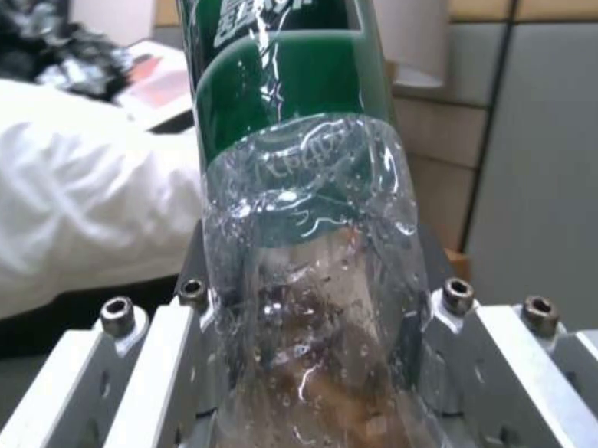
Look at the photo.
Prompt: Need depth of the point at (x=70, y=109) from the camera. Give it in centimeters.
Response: The point at (x=70, y=109) sits 64.6 cm from the camera.

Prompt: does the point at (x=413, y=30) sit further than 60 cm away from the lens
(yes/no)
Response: yes

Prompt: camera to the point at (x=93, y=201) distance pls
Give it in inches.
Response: Along the camera's viewing axis, the point at (x=93, y=201) is 25.2 in out.

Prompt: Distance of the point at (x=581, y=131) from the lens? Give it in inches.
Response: Looking through the camera, the point at (x=581, y=131) is about 32.5 in away.

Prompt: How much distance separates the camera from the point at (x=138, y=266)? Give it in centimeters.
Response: The range from the camera to the point at (x=138, y=266) is 72.3 cm.

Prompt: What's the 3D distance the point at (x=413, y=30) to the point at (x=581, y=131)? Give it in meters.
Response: Taking depth into account, the point at (x=413, y=30) and the point at (x=581, y=131) are 0.390 m apart.

